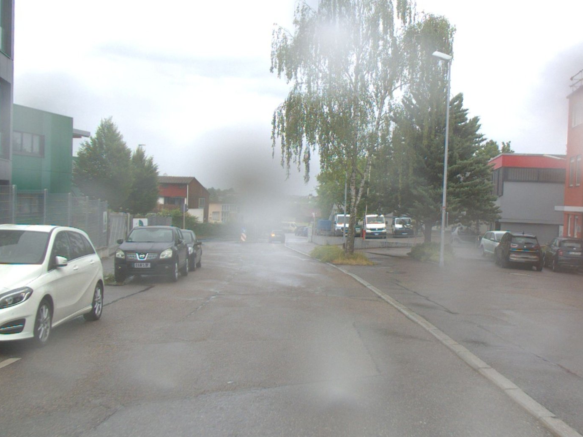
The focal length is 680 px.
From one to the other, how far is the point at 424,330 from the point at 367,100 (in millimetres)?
24644

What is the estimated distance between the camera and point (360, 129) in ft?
106

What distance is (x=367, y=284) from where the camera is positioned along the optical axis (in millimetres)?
20131

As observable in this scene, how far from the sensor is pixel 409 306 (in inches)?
549

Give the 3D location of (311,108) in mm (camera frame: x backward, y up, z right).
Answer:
(-31842, 4875, 940)

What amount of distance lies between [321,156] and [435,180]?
19.1 ft

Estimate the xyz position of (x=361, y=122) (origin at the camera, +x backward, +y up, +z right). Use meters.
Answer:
(-31.45, 4.24, 3.22)

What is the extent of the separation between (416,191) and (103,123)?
1108 inches

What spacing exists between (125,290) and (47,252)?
8006 mm

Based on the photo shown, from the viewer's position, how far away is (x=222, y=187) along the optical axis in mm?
70436

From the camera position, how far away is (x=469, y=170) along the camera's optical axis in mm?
31822

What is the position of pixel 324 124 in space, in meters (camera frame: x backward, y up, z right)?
(-29.96, 3.94, 1.48)

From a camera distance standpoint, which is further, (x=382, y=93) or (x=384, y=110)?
(x=384, y=110)

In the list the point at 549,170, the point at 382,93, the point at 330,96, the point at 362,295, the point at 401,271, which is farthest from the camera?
the point at 549,170

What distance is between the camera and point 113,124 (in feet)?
169

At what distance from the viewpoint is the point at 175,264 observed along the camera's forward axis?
20114 mm

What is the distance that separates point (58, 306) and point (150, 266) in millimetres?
10165

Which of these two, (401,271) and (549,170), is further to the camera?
(549,170)

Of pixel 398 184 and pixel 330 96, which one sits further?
pixel 398 184

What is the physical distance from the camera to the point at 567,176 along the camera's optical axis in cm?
4146

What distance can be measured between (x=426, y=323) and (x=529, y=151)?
39.0 meters

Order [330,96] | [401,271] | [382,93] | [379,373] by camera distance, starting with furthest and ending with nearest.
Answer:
[382,93] → [330,96] → [401,271] → [379,373]

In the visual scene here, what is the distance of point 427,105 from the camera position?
29.9 meters
